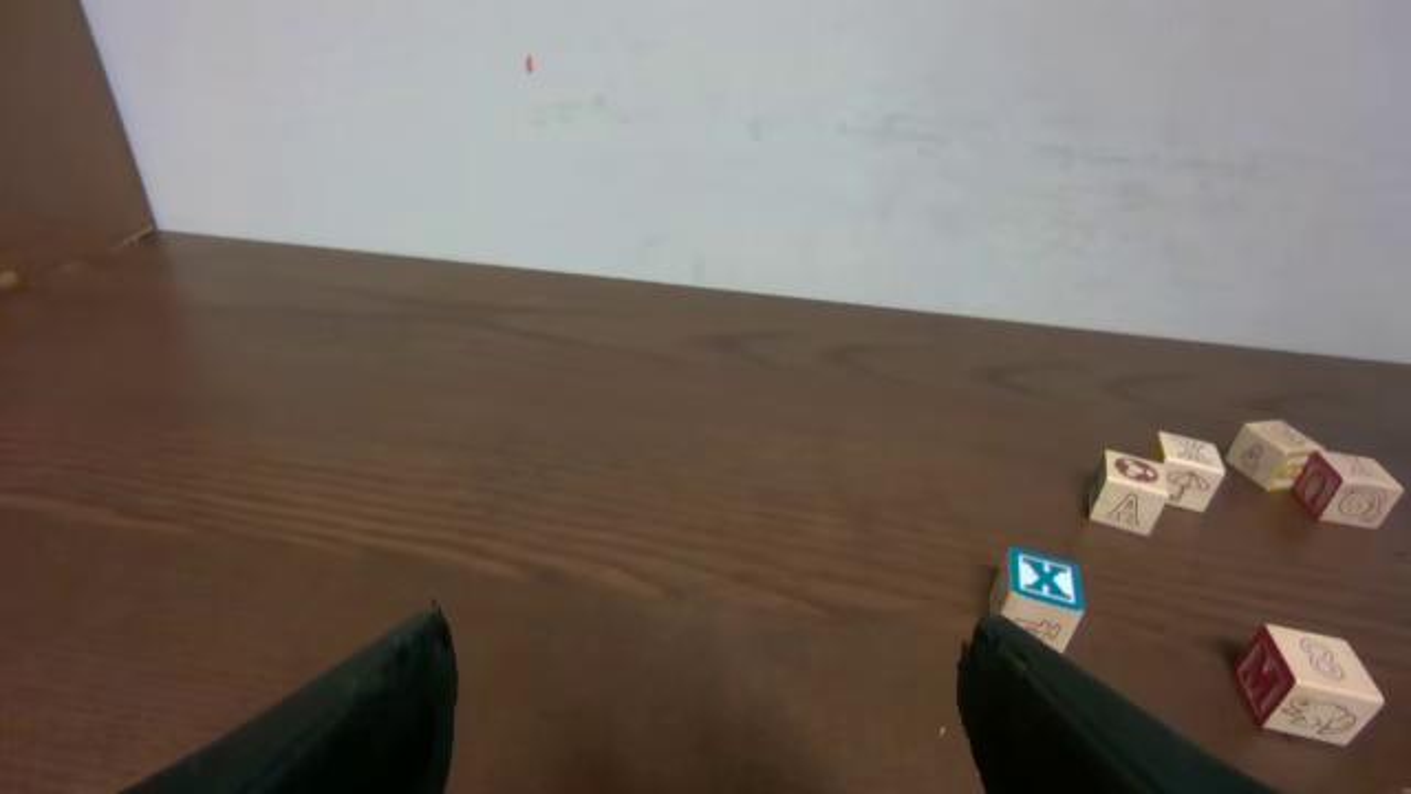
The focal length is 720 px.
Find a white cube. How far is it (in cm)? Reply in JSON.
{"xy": [1193, 464], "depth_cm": 38.5}
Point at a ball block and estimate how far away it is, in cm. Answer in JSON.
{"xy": [1037, 596], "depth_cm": 29.3}
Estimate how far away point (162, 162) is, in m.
0.610
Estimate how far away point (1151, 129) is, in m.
0.513
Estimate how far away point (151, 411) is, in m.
0.411
